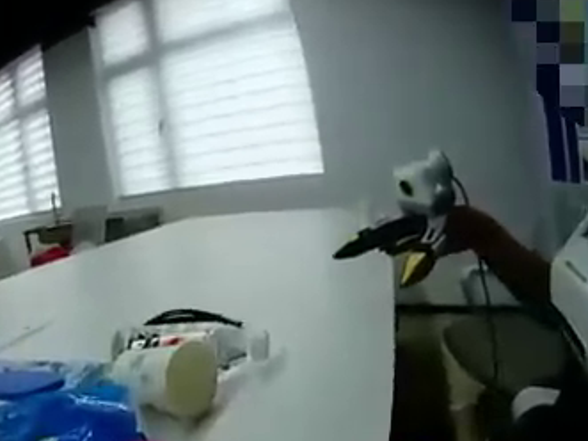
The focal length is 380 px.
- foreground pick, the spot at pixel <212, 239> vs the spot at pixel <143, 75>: the spot at pixel <212, 239>
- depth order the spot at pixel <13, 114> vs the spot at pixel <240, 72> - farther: the spot at pixel <13, 114>
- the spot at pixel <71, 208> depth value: 10.0 ft
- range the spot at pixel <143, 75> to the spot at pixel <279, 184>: 4.7 ft
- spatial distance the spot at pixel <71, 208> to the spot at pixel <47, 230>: 1.7 ft
